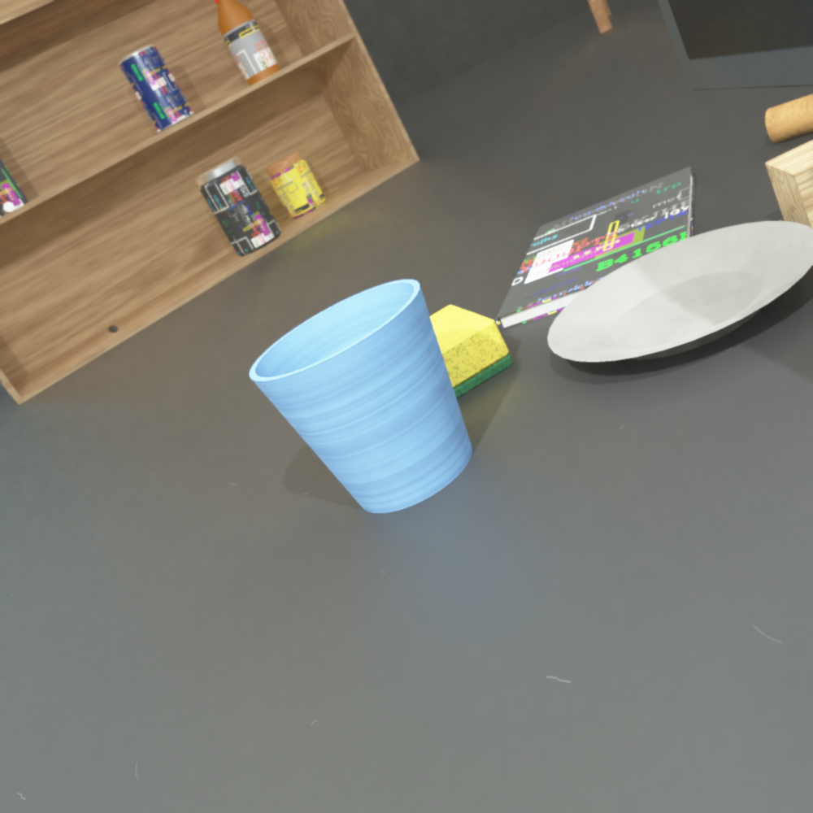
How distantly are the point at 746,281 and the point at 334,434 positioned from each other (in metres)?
0.225

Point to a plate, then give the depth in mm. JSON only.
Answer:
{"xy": [684, 293], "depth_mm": 469}

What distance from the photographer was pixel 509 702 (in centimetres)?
27.0

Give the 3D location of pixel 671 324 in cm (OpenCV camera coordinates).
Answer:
(13.4, -4.1, 44.3)

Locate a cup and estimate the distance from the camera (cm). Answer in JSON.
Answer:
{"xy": [371, 396], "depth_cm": 38.4}

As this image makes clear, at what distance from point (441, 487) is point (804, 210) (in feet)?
0.768

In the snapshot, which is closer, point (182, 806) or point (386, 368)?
point (182, 806)

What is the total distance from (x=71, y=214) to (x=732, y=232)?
1289 millimetres

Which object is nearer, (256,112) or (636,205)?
(636,205)

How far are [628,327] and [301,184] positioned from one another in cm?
119.7

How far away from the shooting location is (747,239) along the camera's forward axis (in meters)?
0.468

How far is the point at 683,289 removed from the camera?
475 mm

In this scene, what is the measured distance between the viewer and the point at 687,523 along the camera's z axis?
30.4 centimetres

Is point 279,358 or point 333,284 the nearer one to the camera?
point 279,358

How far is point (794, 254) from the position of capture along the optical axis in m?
0.423

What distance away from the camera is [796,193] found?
44.6 cm

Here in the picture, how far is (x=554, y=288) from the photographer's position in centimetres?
56.0

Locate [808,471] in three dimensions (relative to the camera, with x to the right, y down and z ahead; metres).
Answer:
(0.137, 0.022, 0.297)

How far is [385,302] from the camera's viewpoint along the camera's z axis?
44.5cm
